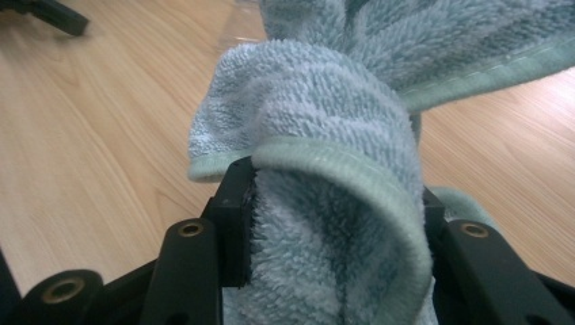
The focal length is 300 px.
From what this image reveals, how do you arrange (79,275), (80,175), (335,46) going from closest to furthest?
(79,275) → (335,46) → (80,175)

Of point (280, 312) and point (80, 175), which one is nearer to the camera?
point (280, 312)

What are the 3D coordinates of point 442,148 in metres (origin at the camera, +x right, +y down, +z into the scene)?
(0.126, -0.011, 0.238)

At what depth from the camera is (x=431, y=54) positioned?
7.5 centimetres

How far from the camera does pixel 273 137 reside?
0.255ft

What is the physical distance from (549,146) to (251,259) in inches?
10.95

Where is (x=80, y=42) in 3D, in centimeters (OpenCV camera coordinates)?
(-20.6, -11.9, 29.1)

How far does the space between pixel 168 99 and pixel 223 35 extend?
0.300 feet

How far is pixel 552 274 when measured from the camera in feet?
0.633

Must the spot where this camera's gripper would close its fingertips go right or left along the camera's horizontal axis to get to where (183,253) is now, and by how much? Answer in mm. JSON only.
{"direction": "left", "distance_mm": 30}

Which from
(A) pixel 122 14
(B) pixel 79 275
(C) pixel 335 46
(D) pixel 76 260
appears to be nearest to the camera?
(B) pixel 79 275

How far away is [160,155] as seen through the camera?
23.1 centimetres

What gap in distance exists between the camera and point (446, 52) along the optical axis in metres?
0.074

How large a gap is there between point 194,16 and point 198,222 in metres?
0.303

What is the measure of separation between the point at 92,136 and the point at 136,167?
0.051 metres

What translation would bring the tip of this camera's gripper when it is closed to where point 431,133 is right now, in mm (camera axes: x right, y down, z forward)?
(112, -30, 132)

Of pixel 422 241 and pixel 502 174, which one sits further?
pixel 502 174

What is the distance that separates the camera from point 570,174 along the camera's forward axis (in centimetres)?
22.7

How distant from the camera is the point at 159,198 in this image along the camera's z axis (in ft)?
0.703

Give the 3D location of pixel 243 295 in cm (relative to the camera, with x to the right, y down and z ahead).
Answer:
(-1.2, 3.6, 7.9)

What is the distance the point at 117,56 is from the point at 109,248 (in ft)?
0.615

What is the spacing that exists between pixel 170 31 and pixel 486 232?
0.322 meters

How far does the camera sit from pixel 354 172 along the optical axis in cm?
6.6

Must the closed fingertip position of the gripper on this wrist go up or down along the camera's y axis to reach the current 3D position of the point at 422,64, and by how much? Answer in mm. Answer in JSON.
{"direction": "up", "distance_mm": 32}

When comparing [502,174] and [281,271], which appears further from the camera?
[502,174]

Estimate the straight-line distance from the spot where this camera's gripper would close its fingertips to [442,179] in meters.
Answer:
0.157

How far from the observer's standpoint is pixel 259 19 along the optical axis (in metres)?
0.310
